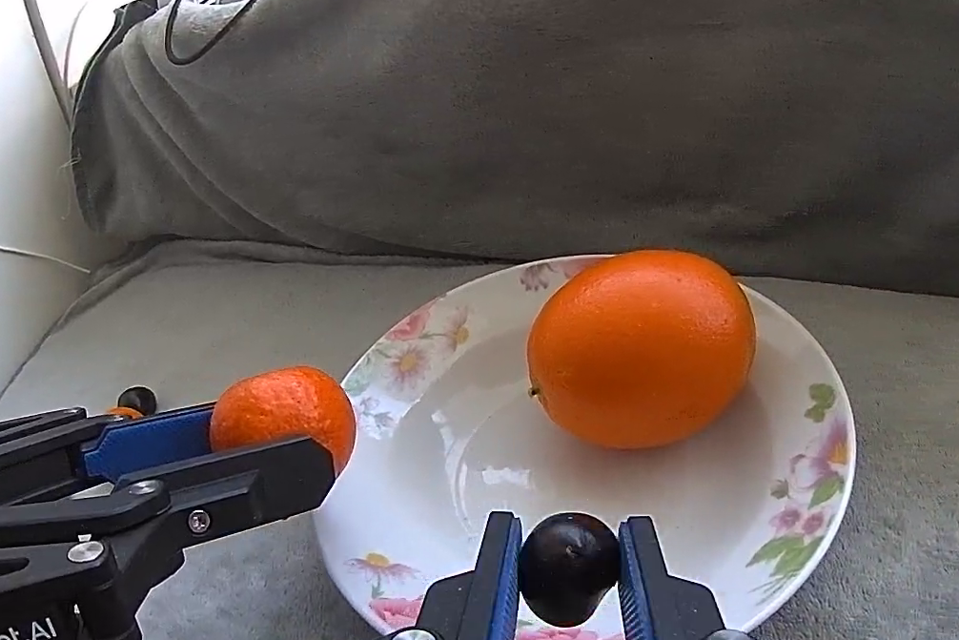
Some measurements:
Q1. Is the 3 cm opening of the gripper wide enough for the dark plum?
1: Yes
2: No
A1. 1

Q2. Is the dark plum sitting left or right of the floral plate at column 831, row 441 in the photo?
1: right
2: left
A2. 2

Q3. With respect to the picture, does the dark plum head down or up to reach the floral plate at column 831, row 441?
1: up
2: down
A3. 1

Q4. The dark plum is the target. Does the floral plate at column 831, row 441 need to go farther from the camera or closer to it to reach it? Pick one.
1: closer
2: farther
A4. 1

